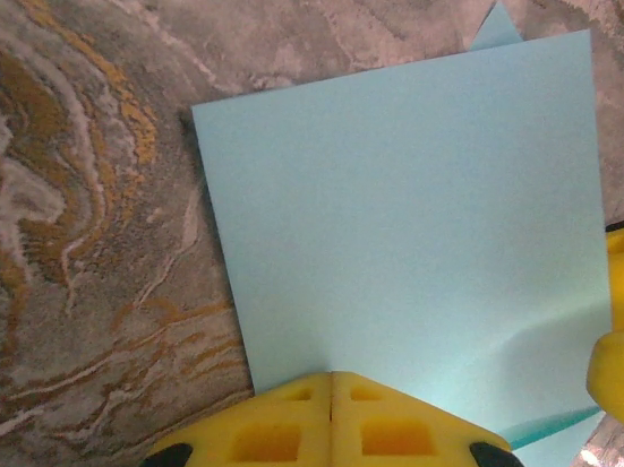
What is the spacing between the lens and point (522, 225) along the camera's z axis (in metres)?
0.108

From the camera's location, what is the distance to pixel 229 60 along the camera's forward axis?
67 mm

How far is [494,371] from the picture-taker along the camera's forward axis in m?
0.116

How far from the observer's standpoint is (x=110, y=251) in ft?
0.209

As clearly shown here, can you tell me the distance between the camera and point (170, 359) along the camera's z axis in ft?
0.238

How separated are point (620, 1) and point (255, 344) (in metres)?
0.141

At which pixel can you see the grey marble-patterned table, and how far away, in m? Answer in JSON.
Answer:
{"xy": [79, 186], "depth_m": 0.060}

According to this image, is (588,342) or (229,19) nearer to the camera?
(229,19)

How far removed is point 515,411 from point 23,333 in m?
0.121

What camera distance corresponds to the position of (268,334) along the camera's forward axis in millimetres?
81

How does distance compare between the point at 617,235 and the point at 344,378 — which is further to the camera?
the point at 617,235

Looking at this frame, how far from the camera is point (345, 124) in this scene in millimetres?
79

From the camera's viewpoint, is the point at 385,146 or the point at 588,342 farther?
the point at 588,342

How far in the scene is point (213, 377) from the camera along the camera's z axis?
7.8cm

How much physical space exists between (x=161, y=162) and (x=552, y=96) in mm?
93

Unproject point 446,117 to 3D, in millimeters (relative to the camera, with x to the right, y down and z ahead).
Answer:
(28, -24, 91)

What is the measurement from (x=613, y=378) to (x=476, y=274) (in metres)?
0.034

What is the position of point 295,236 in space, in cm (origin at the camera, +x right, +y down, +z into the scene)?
(-0.3, 0.1, 7.9)
